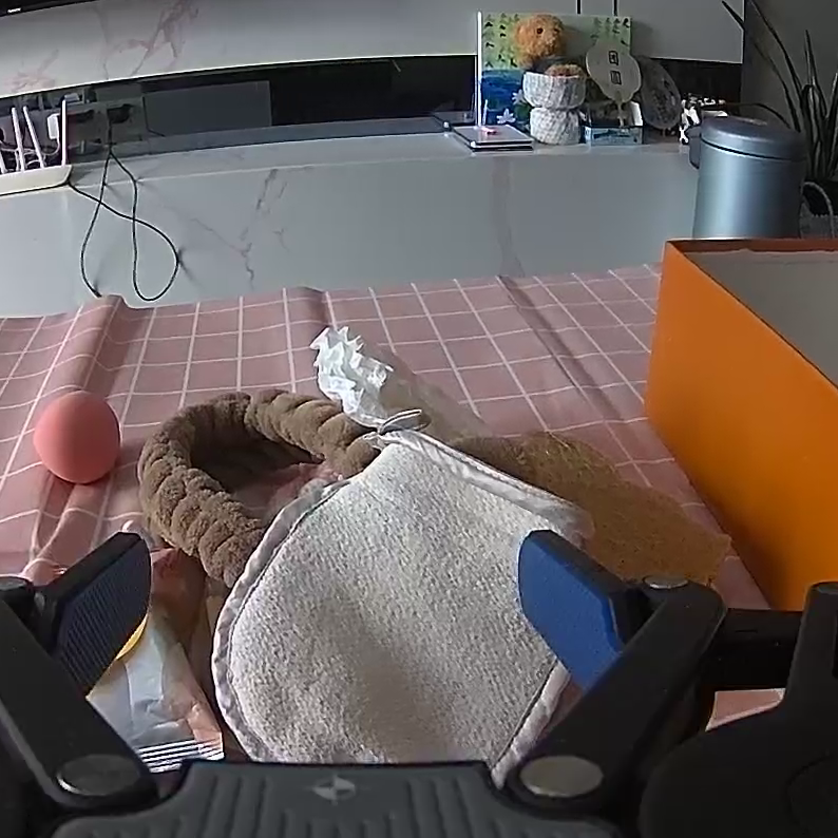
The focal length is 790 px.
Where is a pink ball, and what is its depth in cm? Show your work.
Pixel: (74, 437)
Edge pixels: (76, 391), (76, 483)
Size in the image = 483 - 391 = 92 px
Real size ≈ 5.3 cm
Distance = focal length · real size / size in the image = 790 · 5.3 / 92 = 45.5 cm
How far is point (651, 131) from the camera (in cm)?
171.7
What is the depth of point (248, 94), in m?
1.753
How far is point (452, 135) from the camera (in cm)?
177.3
